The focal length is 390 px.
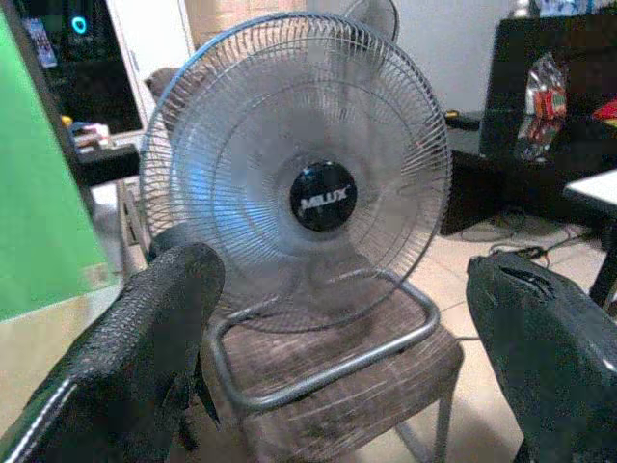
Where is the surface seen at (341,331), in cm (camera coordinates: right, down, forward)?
(5.1, 17.5, 68.8)

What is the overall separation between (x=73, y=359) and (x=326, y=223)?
44.4 cm

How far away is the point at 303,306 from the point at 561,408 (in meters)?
0.522

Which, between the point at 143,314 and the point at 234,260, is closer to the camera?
the point at 143,314

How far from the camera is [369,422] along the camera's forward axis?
24.28 inches

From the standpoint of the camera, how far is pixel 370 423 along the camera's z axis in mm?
619

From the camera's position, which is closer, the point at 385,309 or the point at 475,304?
the point at 475,304

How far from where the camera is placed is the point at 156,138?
17.66 inches

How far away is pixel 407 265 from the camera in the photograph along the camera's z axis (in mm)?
614

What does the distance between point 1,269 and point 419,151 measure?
1.573 feet

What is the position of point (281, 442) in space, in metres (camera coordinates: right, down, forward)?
(-0.043, 0.300, 0.557)

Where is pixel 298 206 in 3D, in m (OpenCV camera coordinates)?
(-0.017, -0.029, 0.482)

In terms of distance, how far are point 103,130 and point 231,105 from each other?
2.414 ft

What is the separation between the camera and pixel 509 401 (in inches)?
3.29

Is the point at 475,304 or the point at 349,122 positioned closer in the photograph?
the point at 475,304

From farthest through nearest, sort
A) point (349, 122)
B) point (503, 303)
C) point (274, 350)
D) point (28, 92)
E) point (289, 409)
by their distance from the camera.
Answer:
1. point (274, 350)
2. point (289, 409)
3. point (349, 122)
4. point (28, 92)
5. point (503, 303)

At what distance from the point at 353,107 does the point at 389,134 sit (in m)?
0.061

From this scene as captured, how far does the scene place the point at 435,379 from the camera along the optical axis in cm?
64.3

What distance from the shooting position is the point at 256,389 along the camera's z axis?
601mm

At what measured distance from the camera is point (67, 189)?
0.347 m

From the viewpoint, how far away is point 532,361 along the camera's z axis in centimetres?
7.5

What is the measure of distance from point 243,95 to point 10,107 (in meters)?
0.220

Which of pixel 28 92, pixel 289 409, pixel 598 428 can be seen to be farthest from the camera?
pixel 289 409
